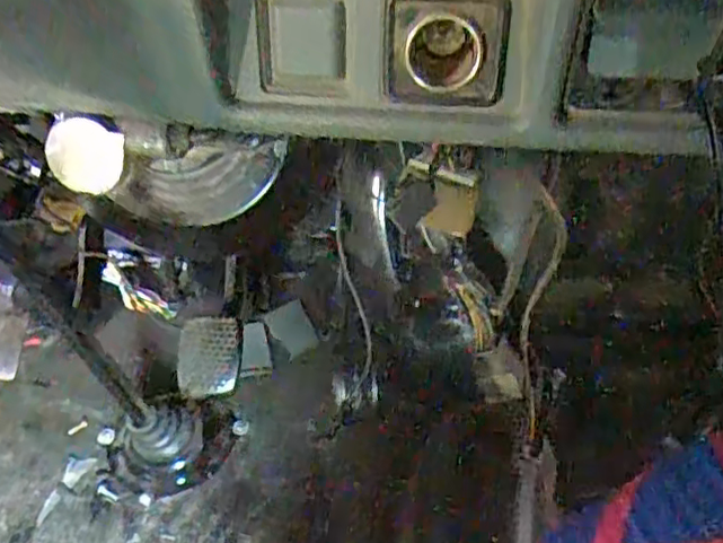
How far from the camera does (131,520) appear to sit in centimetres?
63.9

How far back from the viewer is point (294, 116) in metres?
0.26

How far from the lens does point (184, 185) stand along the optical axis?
36.6 cm

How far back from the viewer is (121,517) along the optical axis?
0.64 m

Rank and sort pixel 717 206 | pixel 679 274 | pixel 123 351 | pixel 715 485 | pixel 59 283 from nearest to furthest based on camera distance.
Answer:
pixel 715 485, pixel 717 206, pixel 679 274, pixel 59 283, pixel 123 351

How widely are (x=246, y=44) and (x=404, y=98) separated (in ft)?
0.19

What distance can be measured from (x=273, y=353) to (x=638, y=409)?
1.279 feet

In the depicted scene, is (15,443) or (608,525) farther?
(15,443)

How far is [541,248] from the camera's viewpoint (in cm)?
51.1

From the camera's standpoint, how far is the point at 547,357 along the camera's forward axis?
1.790 feet

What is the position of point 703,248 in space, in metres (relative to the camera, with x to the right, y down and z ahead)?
(0.237, -0.016, 0.494)

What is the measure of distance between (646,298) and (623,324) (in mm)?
26

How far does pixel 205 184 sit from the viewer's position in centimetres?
36.5

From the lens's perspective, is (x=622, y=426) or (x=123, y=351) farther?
(x=123, y=351)

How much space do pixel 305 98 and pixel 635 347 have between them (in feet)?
1.27

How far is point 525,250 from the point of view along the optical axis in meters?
0.52

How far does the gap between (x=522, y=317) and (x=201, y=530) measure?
12.97 inches

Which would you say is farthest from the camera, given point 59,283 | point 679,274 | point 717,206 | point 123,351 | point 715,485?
point 123,351

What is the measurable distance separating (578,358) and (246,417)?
0.33 metres

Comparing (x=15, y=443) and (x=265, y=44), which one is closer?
(x=265, y=44)

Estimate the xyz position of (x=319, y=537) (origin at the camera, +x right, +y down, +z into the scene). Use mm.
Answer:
(-34, 218, 594)

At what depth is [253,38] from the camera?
248mm

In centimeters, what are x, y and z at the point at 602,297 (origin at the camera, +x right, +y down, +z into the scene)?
(17.9, 1.9, 53.1)
